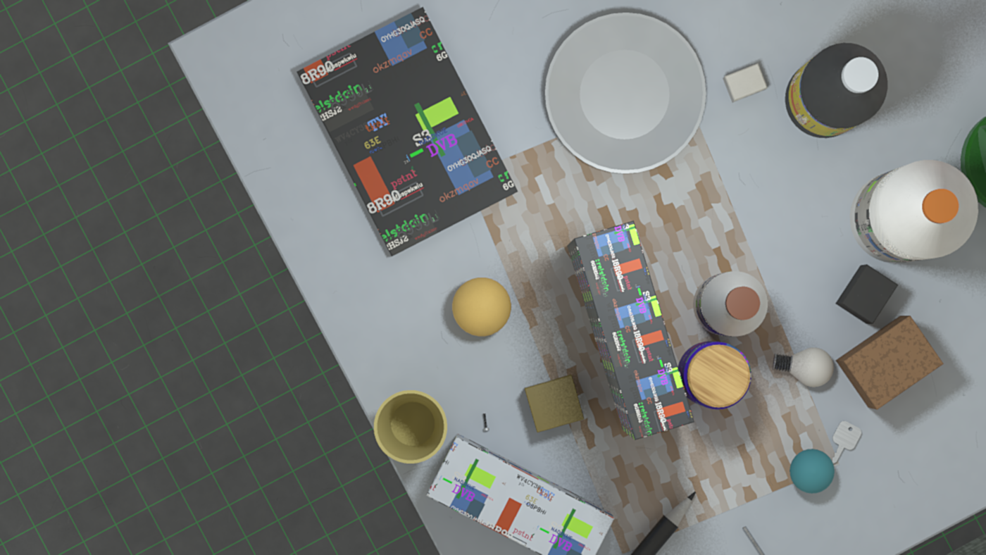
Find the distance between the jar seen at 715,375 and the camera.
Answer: About 2.9 meters.
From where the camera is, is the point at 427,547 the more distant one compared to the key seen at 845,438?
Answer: Yep.
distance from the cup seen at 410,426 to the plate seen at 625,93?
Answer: About 0.4 meters.
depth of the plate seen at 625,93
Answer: About 3.0 meters.
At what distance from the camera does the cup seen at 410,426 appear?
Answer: About 3.0 meters.
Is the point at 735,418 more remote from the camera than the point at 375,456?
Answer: Nope.
